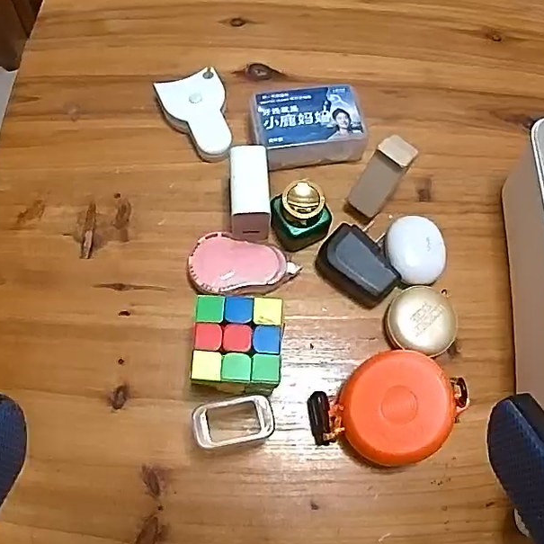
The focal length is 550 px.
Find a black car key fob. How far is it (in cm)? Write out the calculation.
Position in the image: (356, 263)
Endpoints: (328, 237), (387, 296)
Apparent size = sqrt((387 - 328)^2 + (296 - 237)^2) = 83 px
Actual size: about 5.9 cm
Distance from the camera = focal length * actual size / apparent size = 550 * 5.9 / 83 = 39.1 cm
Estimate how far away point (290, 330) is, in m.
0.388
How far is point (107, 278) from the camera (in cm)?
40.1
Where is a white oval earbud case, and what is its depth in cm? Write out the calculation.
Position in the image: (414, 250)
Endpoints: (404, 216), (427, 285)
Apparent size = sqrt((427 - 404)^2 + (285 - 216)^2) = 73 px
Actual size: about 5.4 cm
Distance from the camera = focal length * actual size / apparent size = 550 * 5.4 / 73 = 40.7 cm
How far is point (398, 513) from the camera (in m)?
0.336
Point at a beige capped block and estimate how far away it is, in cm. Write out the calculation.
Position in the image: (381, 176)
Endpoints: (356, 213), (405, 140)
Apparent size = sqrt((405 - 356)^2 + (213 - 140)^2) = 88 px
Actual size: about 6.6 cm
Distance from the camera = focal length * actual size / apparent size = 550 * 6.6 / 88 = 41.2 cm
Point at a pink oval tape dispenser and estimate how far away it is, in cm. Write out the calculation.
Position in the image: (237, 263)
Endpoints: (187, 263), (292, 263)
Apparent size = 292 - 187 = 105 px
Actual size: about 7.5 cm
Distance from the camera = focal length * actual size / apparent size = 550 * 7.5 / 105 = 39.3 cm
